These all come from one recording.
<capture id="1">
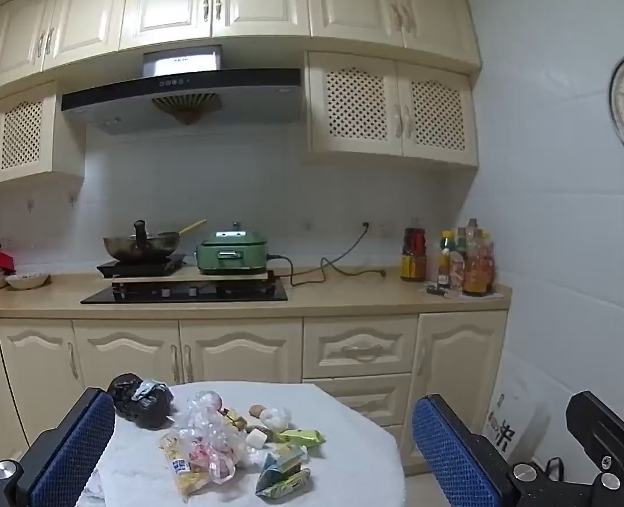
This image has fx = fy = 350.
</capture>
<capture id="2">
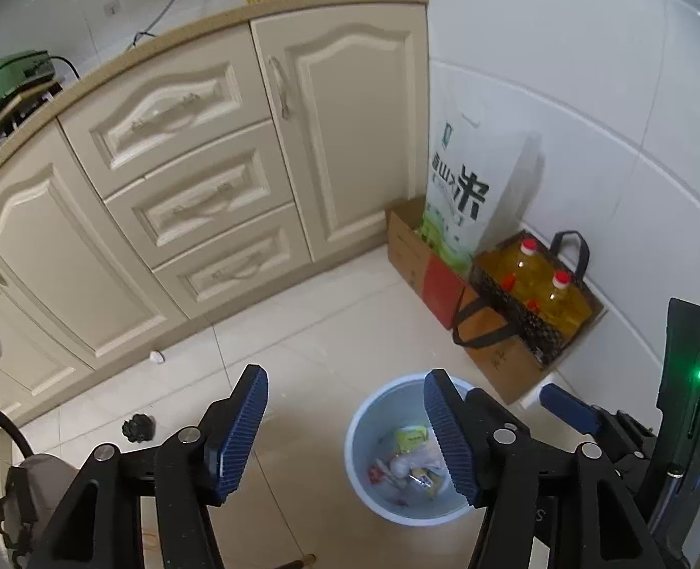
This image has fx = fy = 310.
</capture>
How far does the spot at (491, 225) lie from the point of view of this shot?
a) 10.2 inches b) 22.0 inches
b
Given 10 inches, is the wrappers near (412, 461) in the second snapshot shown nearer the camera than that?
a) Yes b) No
b
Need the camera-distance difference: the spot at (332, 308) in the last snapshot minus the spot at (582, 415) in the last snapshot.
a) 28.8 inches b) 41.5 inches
a
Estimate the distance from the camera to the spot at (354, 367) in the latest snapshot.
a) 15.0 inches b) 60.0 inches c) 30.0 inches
c
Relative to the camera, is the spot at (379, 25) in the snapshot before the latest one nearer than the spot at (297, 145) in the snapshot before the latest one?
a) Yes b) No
a
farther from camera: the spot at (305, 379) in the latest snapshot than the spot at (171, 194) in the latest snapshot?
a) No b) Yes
b
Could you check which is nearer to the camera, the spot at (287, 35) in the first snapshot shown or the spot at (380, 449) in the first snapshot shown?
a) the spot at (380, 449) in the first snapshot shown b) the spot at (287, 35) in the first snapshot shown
a
